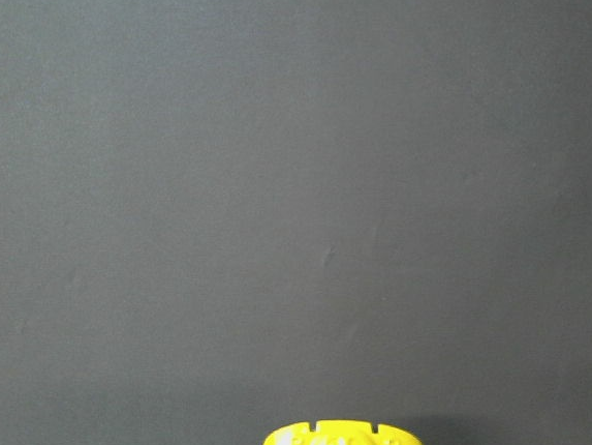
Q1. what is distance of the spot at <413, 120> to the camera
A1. ~186 mm

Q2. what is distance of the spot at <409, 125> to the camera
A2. ~186 mm

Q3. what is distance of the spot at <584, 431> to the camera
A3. ~179 mm

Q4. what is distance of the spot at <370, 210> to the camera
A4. ~186 mm

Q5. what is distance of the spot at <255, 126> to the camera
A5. ~190 mm

